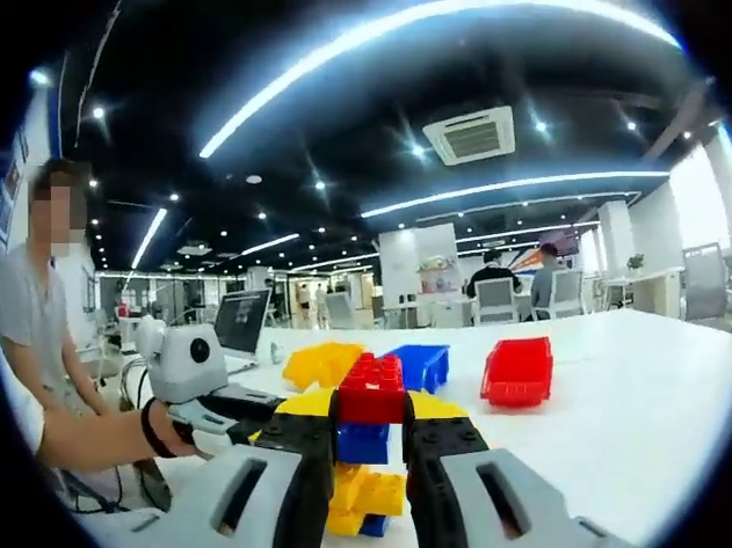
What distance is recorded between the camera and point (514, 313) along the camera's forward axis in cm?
235.7

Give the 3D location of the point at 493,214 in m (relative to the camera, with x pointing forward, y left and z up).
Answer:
(4.805, -2.826, 1.325)

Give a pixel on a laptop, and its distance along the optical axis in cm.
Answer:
(241, 321), 75.9 cm

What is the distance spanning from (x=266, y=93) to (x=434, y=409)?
218.1cm

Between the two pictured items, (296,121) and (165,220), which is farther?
(165,220)

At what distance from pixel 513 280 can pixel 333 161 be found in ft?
8.687

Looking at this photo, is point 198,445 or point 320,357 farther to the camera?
point 320,357

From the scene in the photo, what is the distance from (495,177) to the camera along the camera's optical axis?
3.406 m

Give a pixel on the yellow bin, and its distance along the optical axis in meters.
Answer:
[323,365], 0.483 meters

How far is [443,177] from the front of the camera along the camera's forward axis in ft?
11.419

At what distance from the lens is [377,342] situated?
0.986 m

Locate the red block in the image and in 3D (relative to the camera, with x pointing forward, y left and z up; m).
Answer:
(372, 391), at (0.111, -0.003, -0.058)

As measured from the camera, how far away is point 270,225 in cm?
464.6

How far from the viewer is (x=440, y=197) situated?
396.6cm

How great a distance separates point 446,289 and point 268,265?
3730 millimetres

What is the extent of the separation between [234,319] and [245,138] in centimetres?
236.5

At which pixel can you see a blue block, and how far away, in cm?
[363, 443], 10.4 cm

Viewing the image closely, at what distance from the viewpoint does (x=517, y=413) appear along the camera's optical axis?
27.2 cm

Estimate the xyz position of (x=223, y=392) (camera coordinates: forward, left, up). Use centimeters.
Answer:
(18.2, 13.5, -11.1)

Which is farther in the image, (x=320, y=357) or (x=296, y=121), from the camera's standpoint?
(x=296, y=121)

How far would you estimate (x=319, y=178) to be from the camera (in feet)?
10.961
